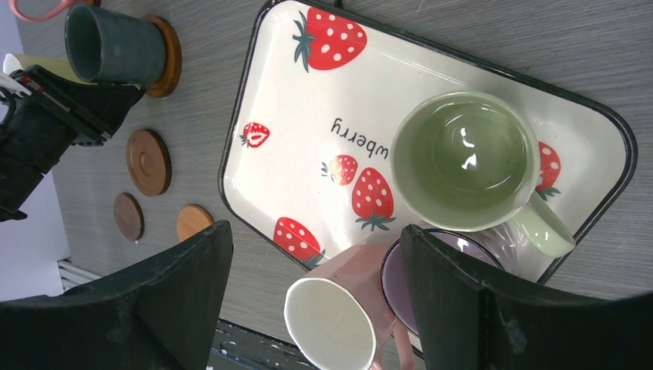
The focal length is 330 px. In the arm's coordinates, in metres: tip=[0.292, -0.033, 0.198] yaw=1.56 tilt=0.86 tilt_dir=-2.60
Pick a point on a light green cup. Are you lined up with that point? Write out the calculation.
Light green cup: pixel (469, 158)
Spot straight below the gripper: (423, 177)
Error right in the picture: about 0.039 m
Error up in the picture: about 0.020 m
Picture right, in the arm's axes = (cos(yaw), sin(yaw)) = (cos(1.56), sin(1.56)) = (0.011, 1.000)
Picture up, in the arm's axes = (-sin(yaw), cos(yaw)) = (-1.000, 0.011)
Move = error right * picture right + error up * picture up = 0.039 * (0.011, 1.000) + 0.020 * (-1.000, 0.011) = (-0.020, 0.039) m
New position = tip + move = (0.292, -0.033) + (-0.020, 0.039) = (0.272, 0.006) m
Distance to move = sqrt((-0.020)^2 + 0.039^2) = 0.044 m
Lined up (within 0.02 m)? 0.044 >= 0.02, so no
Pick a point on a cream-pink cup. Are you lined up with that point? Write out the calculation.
Cream-pink cup: pixel (331, 320)
Spot straight below the gripper: (423, 177)
Error right in the picture: about -0.044 m
Error up in the picture: about -0.106 m
Picture right, in the arm's axes = (cos(yaw), sin(yaw)) = (cos(1.56), sin(1.56)) = (0.011, 1.000)
Picture up, in the arm's axes = (-sin(yaw), cos(yaw)) = (-1.000, 0.011)
Move = error right * picture right + error up * picture up = -0.044 * (0.011, 1.000) + (-0.106) * (-1.000, 0.011) = (0.106, -0.045) m
New position = tip + move = (0.292, -0.033) + (0.106, -0.045) = (0.398, -0.078) m
Distance to move = sqrt(0.106^2 + (-0.045)^2) = 0.115 m
Lined up (within 0.02 m)? 0.115 >= 0.02, so no
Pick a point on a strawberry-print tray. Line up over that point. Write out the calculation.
Strawberry-print tray: pixel (308, 177)
Spot straight below the gripper: (423, 177)
Error right in the picture: about -0.129 m
Error up in the picture: about -0.008 m
Picture right, in the arm's axes = (cos(yaw), sin(yaw)) = (cos(1.56), sin(1.56)) = (0.011, 1.000)
Picture up, in the arm's axes = (-sin(yaw), cos(yaw)) = (-1.000, 0.011)
Move = error right * picture right + error up * picture up = -0.129 * (0.011, 1.000) + (-0.008) * (-1.000, 0.011) = (0.007, -0.129) m
New position = tip + move = (0.292, -0.033) + (0.007, -0.129) = (0.299, -0.162) m
Distance to move = sqrt(0.007^2 + (-0.129)^2) = 0.129 m
Lined up before the move (within 0.02 m)? 0.129 >= 0.02, so no
